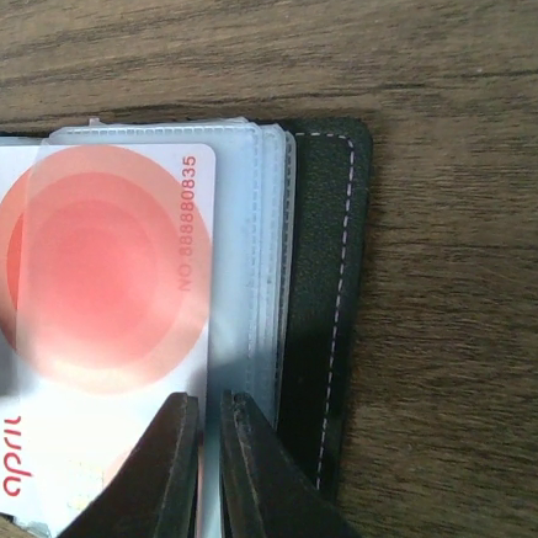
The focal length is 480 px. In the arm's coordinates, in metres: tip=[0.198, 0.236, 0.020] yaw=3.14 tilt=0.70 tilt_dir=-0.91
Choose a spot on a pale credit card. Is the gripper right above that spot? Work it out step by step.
Pale credit card: at (101, 228)
Going straight down, the gripper lands at: (209, 423)
Offset right in the image ≈ -0.022 m
Offset up in the image ≈ 0.040 m
Image right, in the arm's axes = (cos(yaw), sin(yaw)) = (cos(3.14), sin(3.14)) = (-1.000, 0.002)
Image up, in the arm's axes = (-sin(yaw), cos(yaw)) = (-0.002, -1.000)
Move = offset right × image right + offset up × image up = -0.022 × (-1.000, 0.002) + 0.040 × (-0.002, -1.000) = (0.022, -0.040) m
New position = tip + move = (0.198, 0.236) + (0.022, -0.040) = (0.220, 0.196) m
Length of the move = √(0.022² + (-0.040)²) = 0.046 m
Lined up (within 0.02 m)? 0.046 ≥ 0.02, so no
